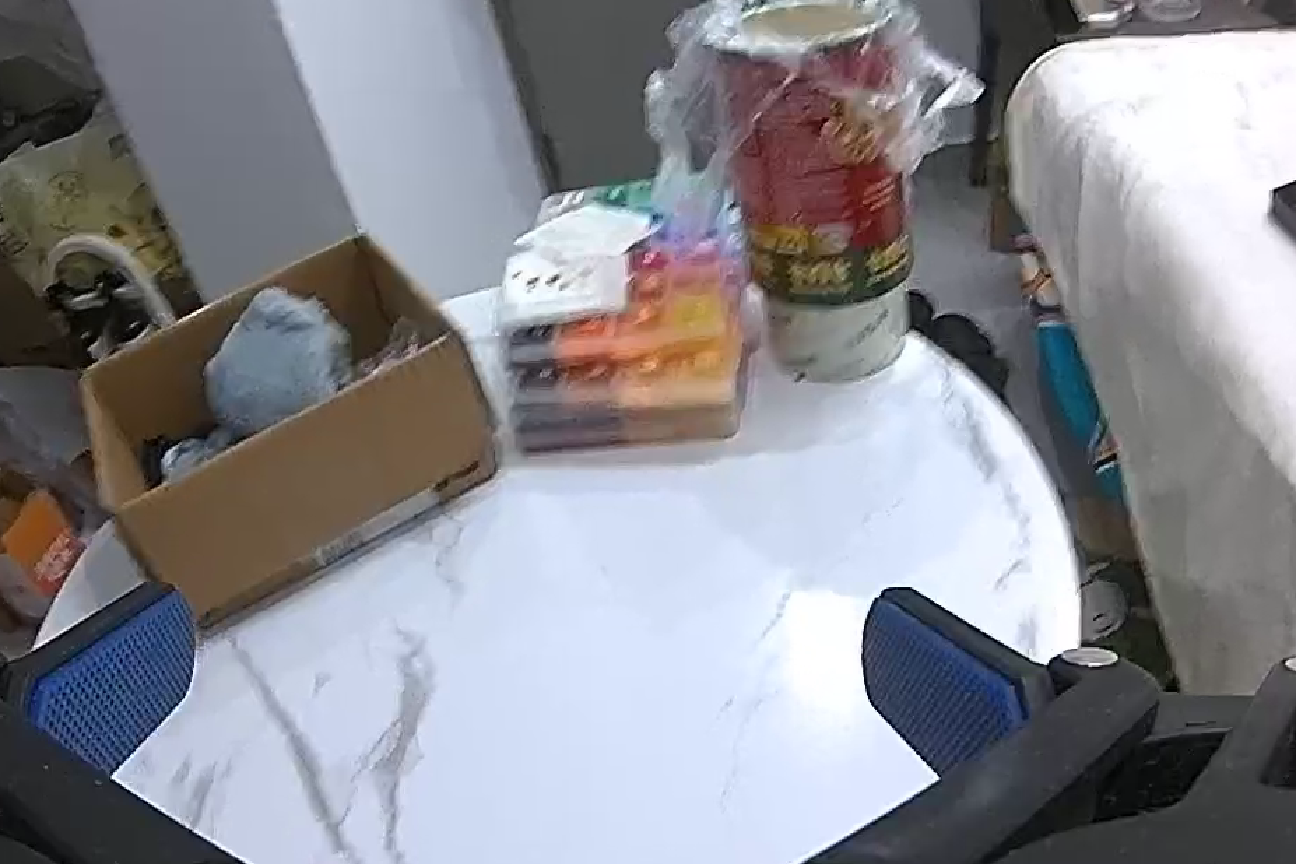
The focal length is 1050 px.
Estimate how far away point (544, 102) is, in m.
2.13
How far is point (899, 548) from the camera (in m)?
0.47
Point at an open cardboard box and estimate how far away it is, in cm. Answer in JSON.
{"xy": [343, 455], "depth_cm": 52.8}
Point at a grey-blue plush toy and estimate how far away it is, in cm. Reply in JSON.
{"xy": [273, 360], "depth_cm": 58.8}
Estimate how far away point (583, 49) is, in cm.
204.4
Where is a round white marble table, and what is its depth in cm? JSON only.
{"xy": [636, 650], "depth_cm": 46.7}
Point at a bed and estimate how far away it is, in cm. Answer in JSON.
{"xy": [1196, 287], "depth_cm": 91.9}
